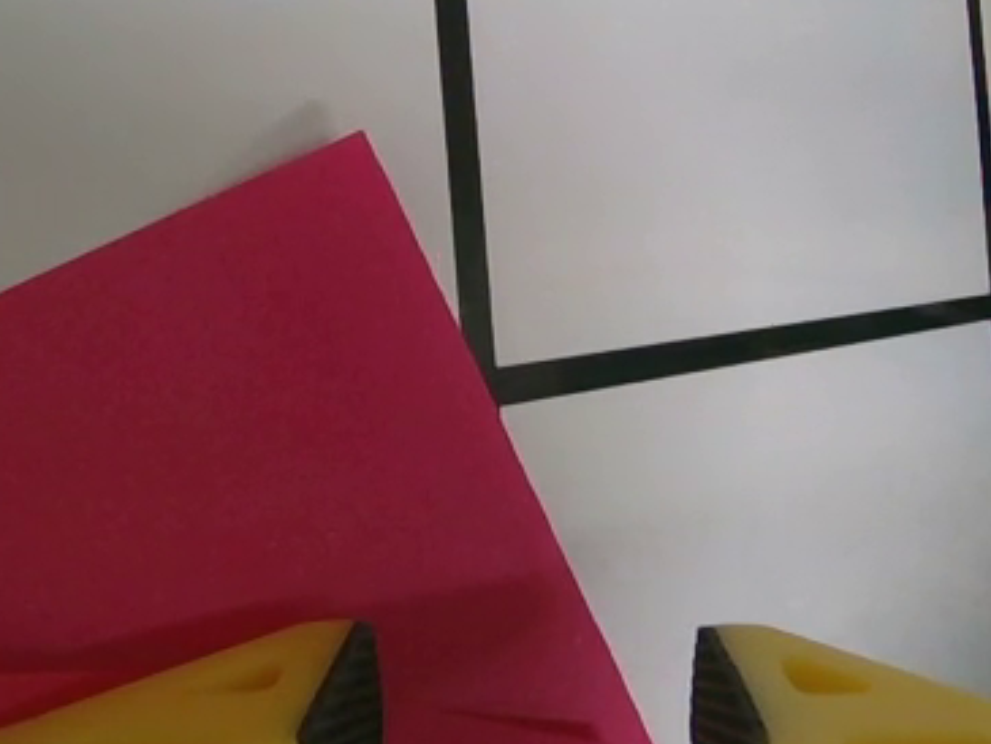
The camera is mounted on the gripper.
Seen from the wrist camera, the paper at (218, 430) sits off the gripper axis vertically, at 2.1 cm up.
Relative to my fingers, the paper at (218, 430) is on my left.
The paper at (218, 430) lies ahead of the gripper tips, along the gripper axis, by 0.7 cm.
